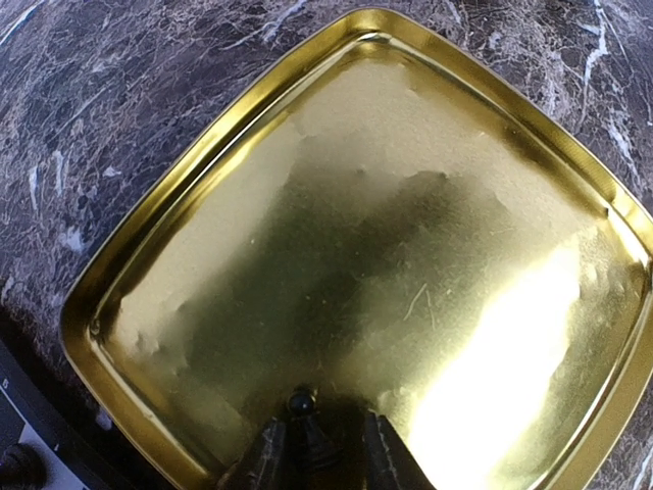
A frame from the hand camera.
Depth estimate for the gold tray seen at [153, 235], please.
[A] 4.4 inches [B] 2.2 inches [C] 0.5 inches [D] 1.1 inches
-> [A]
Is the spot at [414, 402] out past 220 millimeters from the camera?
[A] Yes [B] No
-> [B]
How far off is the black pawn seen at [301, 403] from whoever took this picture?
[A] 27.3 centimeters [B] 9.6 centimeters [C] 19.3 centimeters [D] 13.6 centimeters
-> [B]
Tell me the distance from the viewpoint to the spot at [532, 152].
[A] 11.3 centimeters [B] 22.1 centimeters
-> [A]
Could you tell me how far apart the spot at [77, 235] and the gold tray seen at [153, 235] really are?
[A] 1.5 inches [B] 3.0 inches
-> [A]
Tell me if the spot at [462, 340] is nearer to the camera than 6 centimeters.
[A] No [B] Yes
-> [A]
